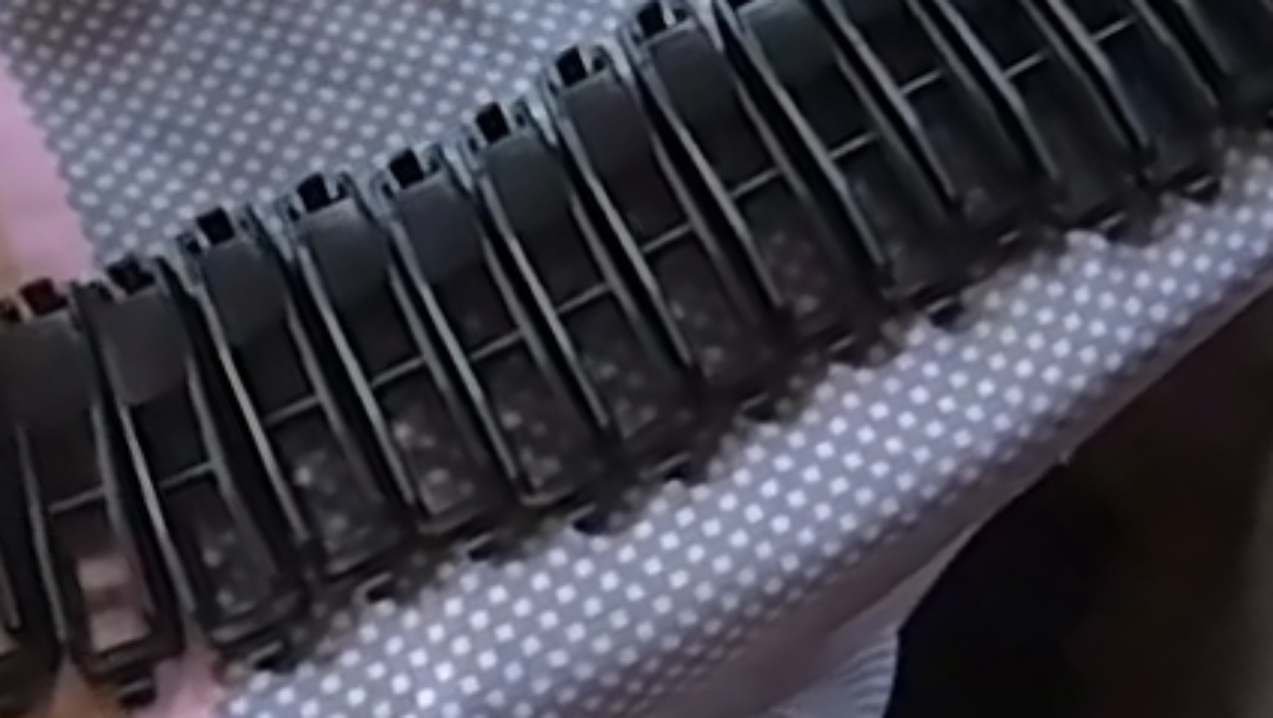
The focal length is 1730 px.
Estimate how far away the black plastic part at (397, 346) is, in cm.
31.3
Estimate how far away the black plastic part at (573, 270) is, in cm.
31.7
